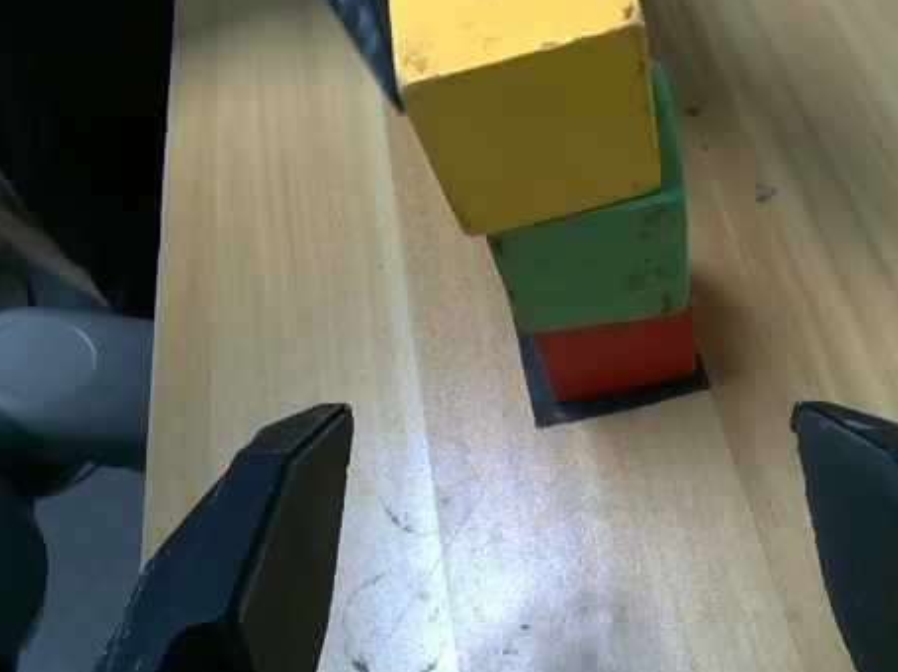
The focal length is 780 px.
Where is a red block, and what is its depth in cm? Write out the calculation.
Position in the image: (596, 360)
Endpoints: (546, 370), (695, 337)
Apparent size = √((695 − 546)² + (370 − 337)²) = 153 px
Real size ≈ 3.9 cm
Distance = focal length × real size / apparent size = 780 × 3.9 / 153 = 19.9 cm
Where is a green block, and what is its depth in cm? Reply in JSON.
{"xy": [610, 263], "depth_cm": 16.1}
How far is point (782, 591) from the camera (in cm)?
18.6
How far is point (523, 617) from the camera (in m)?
0.197
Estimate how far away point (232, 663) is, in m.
0.080
